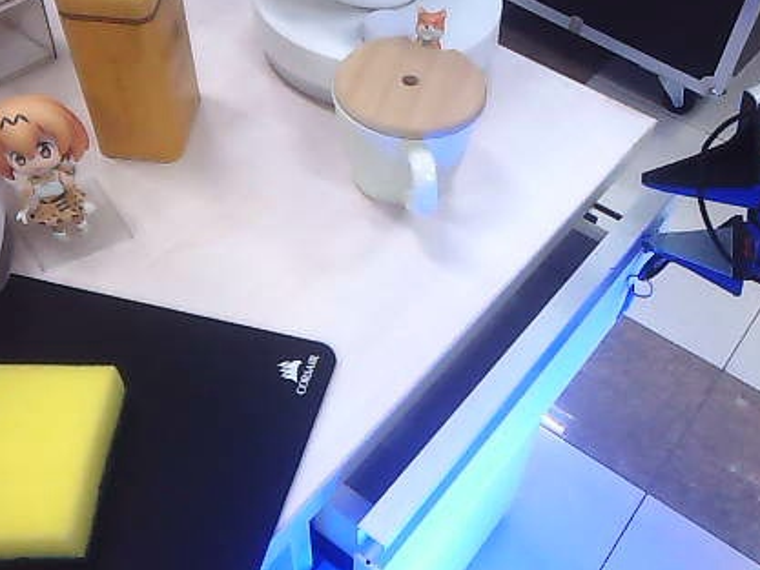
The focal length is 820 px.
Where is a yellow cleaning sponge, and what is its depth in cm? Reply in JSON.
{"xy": [19, 488], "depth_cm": 40.1}
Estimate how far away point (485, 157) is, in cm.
63.9
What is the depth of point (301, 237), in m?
0.57
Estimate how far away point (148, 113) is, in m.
0.57
